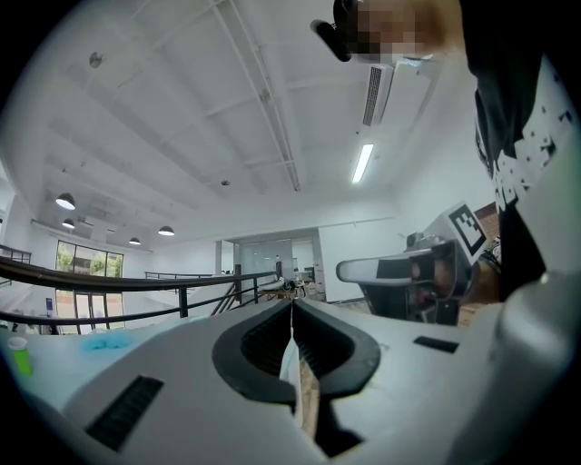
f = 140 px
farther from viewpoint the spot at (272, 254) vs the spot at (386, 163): spot at (272, 254)
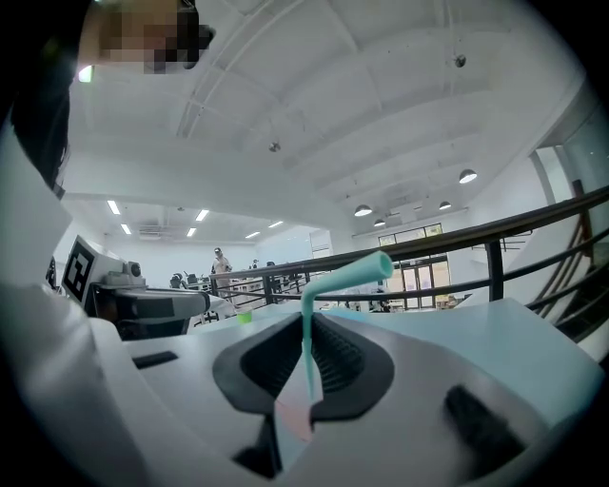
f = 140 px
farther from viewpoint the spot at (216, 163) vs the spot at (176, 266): spot at (176, 266)
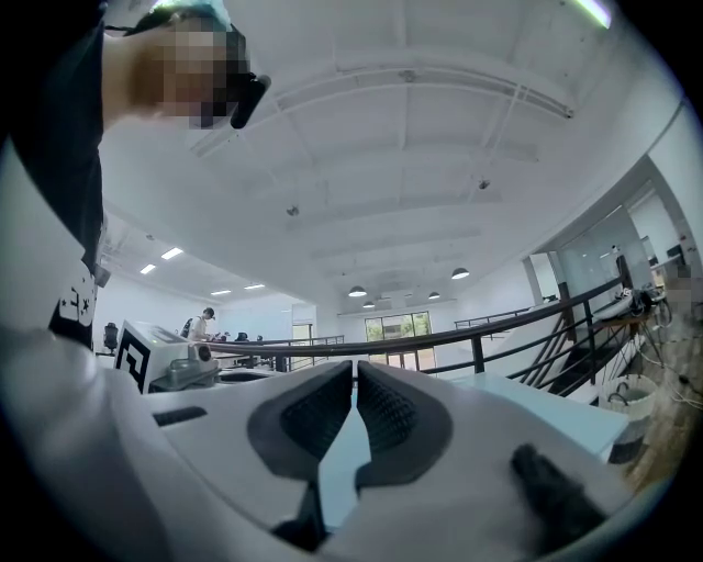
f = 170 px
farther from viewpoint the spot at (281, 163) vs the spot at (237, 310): spot at (237, 310)
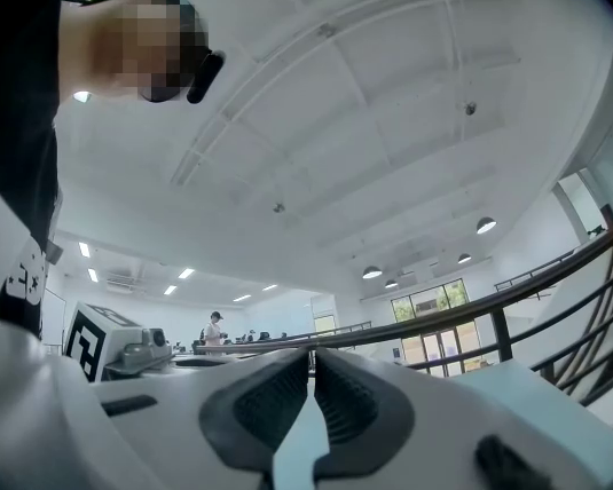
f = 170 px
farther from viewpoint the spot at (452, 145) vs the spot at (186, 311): spot at (186, 311)
